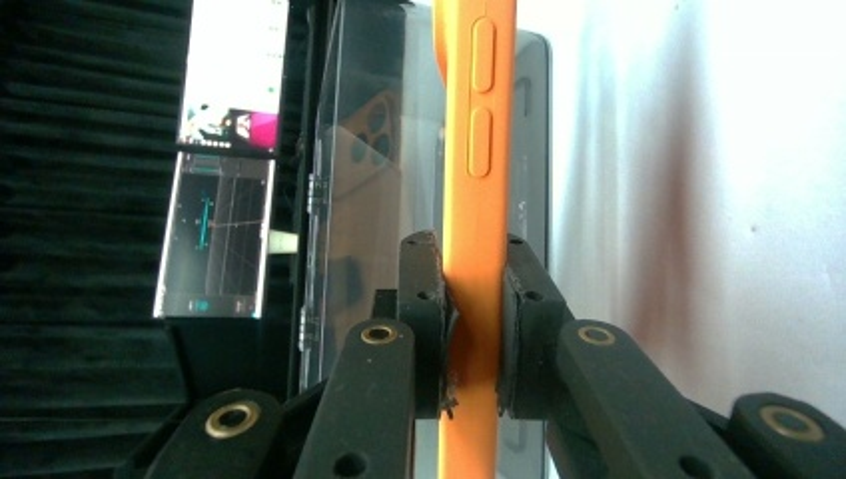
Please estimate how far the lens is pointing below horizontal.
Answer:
about 18°
